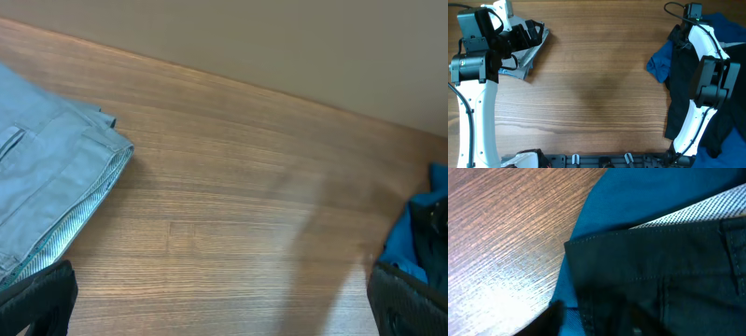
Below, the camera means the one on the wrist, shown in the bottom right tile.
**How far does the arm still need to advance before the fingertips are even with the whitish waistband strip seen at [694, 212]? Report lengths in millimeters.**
29 millimeters

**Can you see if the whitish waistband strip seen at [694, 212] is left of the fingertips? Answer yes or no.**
no

